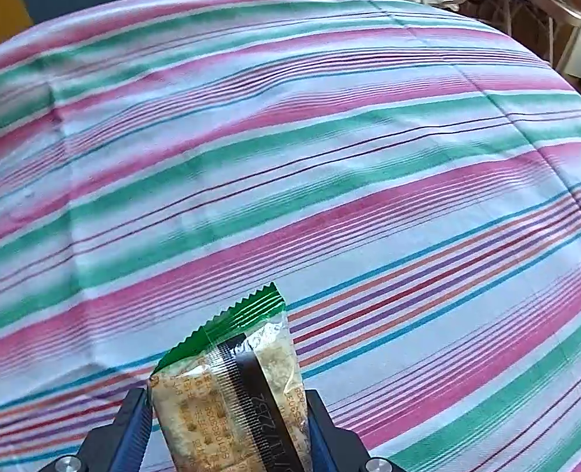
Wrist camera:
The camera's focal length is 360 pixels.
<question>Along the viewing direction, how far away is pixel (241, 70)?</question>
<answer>0.252 m</answer>
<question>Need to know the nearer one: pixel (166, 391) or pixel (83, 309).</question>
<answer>pixel (166, 391)</answer>
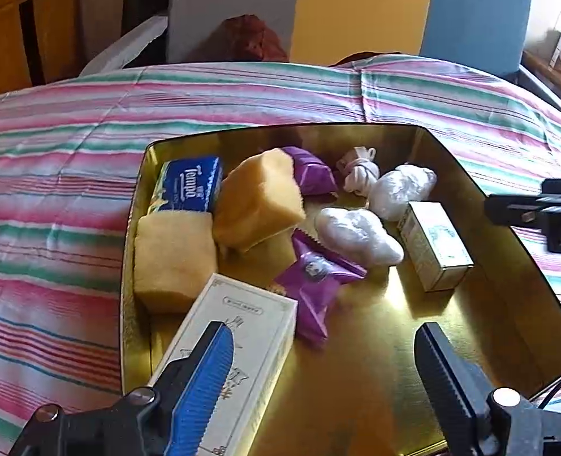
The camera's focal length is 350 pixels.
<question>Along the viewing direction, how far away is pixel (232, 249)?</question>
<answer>0.256 m</answer>
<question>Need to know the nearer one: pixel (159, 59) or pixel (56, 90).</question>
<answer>pixel (56, 90)</answer>
